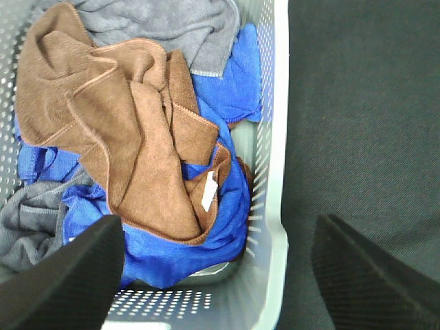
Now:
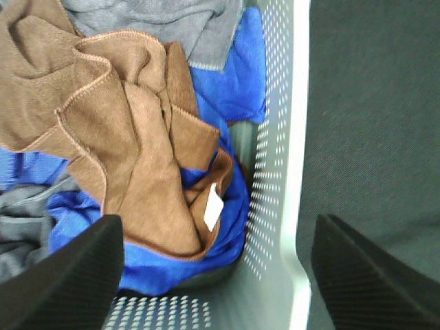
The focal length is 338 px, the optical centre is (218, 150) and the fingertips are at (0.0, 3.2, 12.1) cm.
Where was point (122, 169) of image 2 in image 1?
[124, 153]
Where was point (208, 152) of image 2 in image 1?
[207, 146]
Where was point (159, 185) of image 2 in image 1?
[161, 175]
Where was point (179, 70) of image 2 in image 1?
[180, 73]
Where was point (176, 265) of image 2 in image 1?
[181, 256]
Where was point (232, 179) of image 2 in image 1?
[230, 171]
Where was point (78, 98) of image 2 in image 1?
[87, 88]
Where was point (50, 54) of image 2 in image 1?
[69, 61]
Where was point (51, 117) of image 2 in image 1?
[68, 115]
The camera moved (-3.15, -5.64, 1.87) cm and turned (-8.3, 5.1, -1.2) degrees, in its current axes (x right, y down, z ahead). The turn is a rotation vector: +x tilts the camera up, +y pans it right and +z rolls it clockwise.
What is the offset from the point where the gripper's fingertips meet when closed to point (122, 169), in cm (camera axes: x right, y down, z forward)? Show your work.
Match in image 1: (124, 153)
Lens distortion: small
Corrected for the turn = (124, 153) rotated by (8.3, -5.1, 1.2) degrees = (90, 101)
Parallax in y = 101 − 169 = -68 px
Pixels from centre = 101 − 150 = -49 px
Depth = (focal length × move down − pixels from centre × move ahead) / parallax = (338 × (-5.64) − (-49) × 1.87) / (-68) = (-1906.32 − (-91.63)) / (-68) = -1814.69 / (-68) = 26.7 cm
Right of the camera = (x − centre x) × depth / focal length = (122 − 218) × 26.7 / 338 = -7.6 cm
Down from the camera = (y − centre y) × depth / focal length = (169 − 150) × 26.7 / 338 = 1.5 cm
From the fingertips = (right, down, depth) − fingertips = (-7.6, 1.5, 26.7) − (0.0, 3.2, 12.1) = (-7.6, -1.7, 14.6) cm
Between the fingers? no
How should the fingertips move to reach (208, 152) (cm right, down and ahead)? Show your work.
Match in image 1: (207, 146)
Lens distortion: small
Corrected for the turn = (207, 146) rotated by (8.3, -5.1, 1.2) degrees = (177, 96)
Parallax in y = 96 − 152 = -56 px
Pixels from centre = 96 − 150 = -54 px
Depth = (focal length × move down − pixels from centre × move ahead) / parallax = (338 × (-5.64) − (-54) × 1.87) / (-56) = (-1906.32 − (-100.98)) / (-56) = -1805.34 / (-56) = 32.2 cm
Right of the camera = (x − centre x) × depth / focal length = (208 − 218) × 32.2 / 338 = -1.0 cm
Down from the camera = (y − centre y) × depth / focal length = (152 − 150) × 32.2 / 338 = 0.2 cm
From the fingertips = (right, down, depth) − fingertips = (-1.0, 0.2, 32.2) − (0.0, 3.2, 12.1) = (-1.0, -3.0, 20.1) cm
Between the fingers? no
